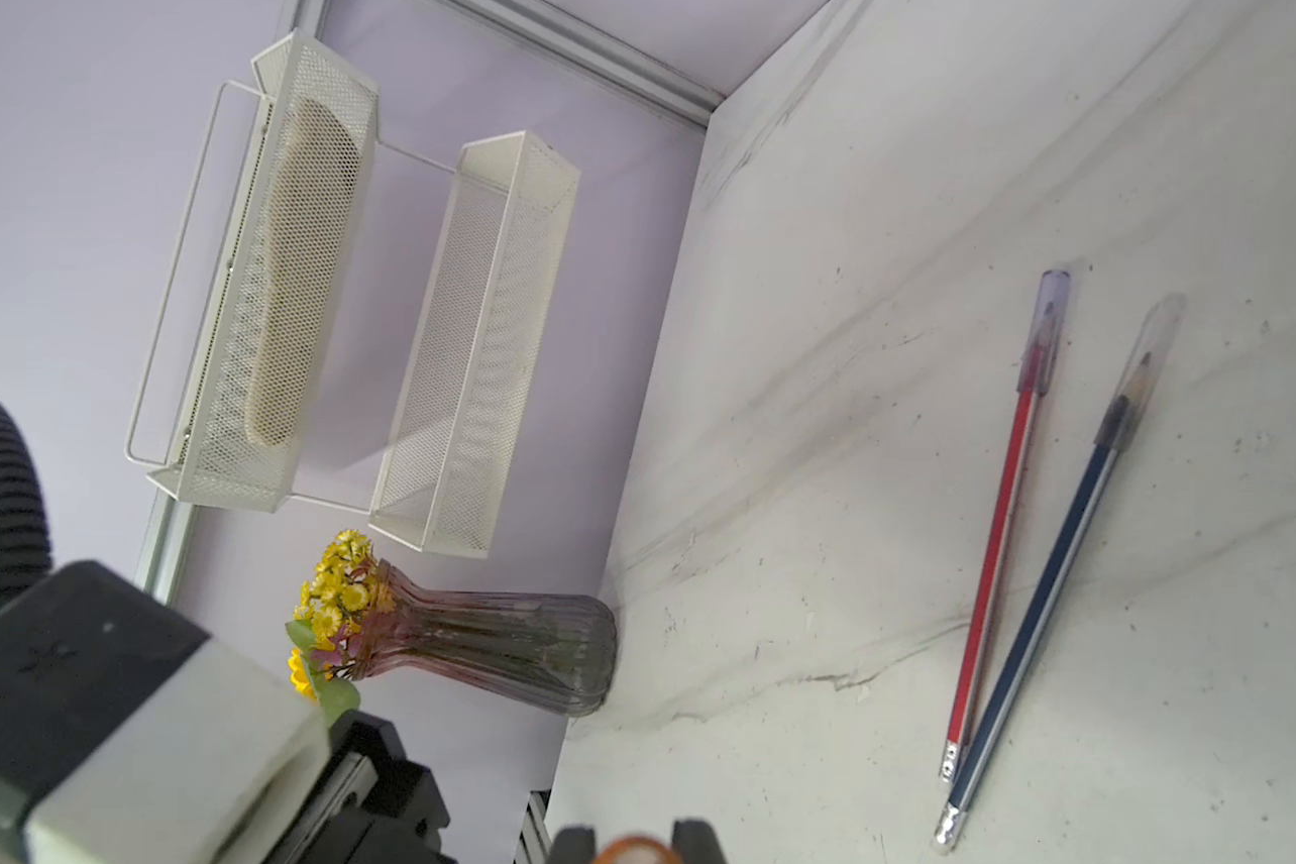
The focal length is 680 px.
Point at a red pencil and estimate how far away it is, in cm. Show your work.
Location: (1054, 293)
Edge pixels: (945, 780), (1058, 271)
Span in pixels = sqrt((1058 - 945)**2 + (780 - 271)**2) = 521 px
Real span ~ 19.4 cm
Distance from the camera = focal length * real span / span in pixels = 680 * 19.4 / 521 = 25.3 cm
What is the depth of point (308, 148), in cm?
50.1
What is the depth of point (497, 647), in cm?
59.5
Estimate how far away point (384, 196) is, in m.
0.642
